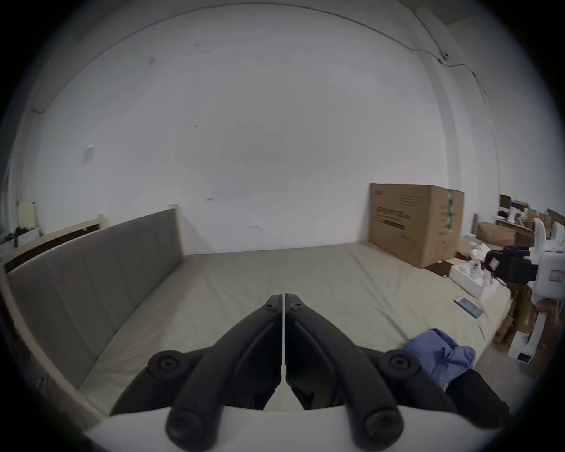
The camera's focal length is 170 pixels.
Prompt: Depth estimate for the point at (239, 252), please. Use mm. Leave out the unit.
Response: 1159

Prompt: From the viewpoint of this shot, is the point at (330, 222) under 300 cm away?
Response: Yes.

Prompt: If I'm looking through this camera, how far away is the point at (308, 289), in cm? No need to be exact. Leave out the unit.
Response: 70

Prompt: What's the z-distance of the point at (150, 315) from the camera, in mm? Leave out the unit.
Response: 456

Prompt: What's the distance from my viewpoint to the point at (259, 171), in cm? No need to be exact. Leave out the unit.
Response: 109

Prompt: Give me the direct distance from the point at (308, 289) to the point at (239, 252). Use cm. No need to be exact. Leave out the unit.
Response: 63

